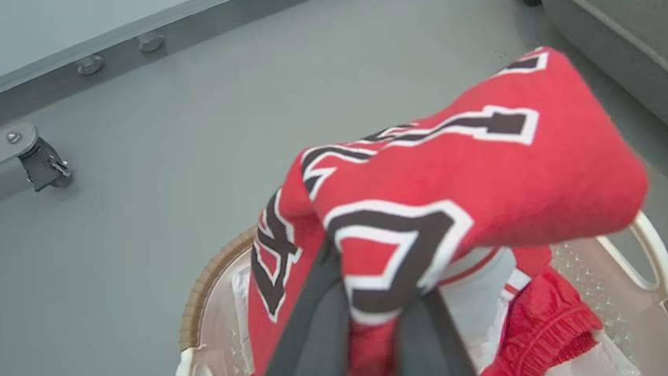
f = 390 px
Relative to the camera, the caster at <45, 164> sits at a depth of 46.4 centimeters.
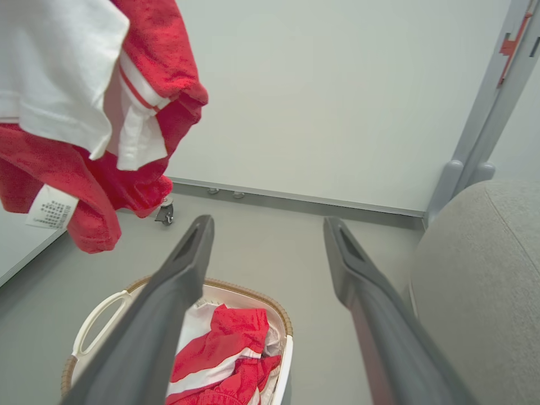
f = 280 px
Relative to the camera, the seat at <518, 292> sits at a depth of 28.0 centimeters.
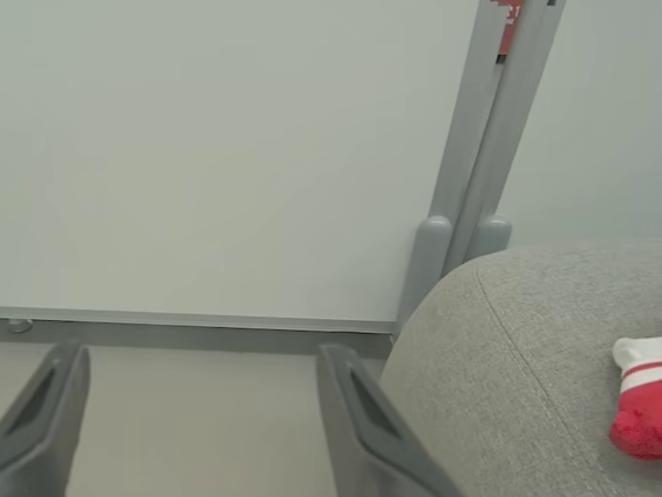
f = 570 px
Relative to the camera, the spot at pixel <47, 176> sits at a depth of 64.2 centimeters.
